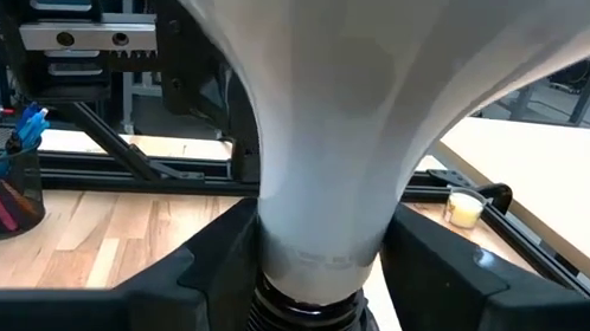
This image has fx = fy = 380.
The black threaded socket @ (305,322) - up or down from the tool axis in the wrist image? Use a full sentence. To face the black threaded socket @ (305,322) head-on, the arm should shift in its camera frame down.
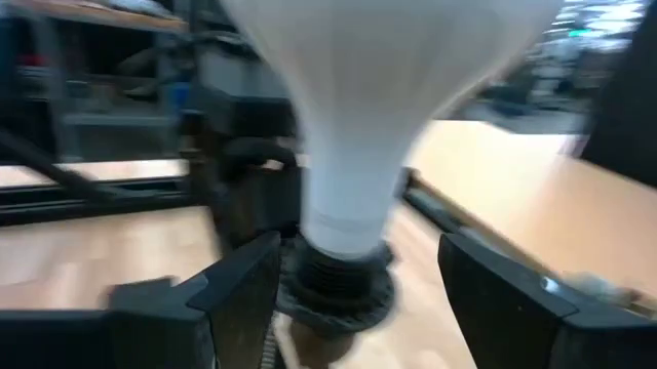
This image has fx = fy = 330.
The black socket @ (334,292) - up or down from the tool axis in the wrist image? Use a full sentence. To face the black socket @ (334,292) head-on, the arm should shift in its camera frame down.
